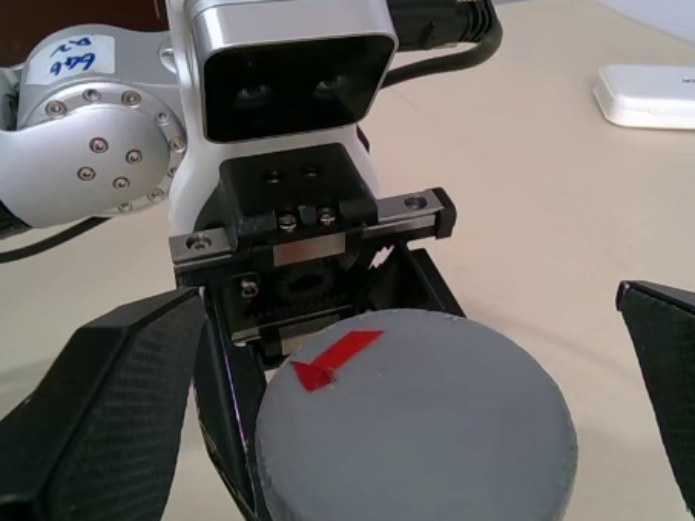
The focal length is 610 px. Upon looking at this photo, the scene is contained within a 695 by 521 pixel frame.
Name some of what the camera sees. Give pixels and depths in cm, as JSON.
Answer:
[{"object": "grey lid", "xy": [416, 448], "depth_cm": 8.5}]

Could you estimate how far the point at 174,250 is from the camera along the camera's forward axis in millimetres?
152

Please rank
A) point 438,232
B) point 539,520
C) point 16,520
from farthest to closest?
1. point 438,232
2. point 539,520
3. point 16,520

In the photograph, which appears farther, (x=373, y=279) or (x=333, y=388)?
(x=373, y=279)

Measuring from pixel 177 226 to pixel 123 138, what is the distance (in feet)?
0.16

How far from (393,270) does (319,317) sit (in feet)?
0.08

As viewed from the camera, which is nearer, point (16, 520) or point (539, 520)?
point (16, 520)

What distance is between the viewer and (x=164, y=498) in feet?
0.27

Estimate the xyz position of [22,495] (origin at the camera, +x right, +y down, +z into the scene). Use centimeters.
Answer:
(-2.9, 2.1, 5.7)

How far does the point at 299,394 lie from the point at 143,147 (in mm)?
146

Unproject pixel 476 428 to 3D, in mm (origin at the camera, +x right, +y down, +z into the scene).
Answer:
(19, 24, 88)

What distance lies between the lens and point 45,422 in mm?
64

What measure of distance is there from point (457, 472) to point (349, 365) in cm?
2.4

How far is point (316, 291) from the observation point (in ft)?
0.56

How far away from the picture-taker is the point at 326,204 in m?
0.15

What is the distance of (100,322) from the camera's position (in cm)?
8.1

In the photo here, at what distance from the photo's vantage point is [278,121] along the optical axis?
14.5 centimetres

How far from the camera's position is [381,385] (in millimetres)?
92
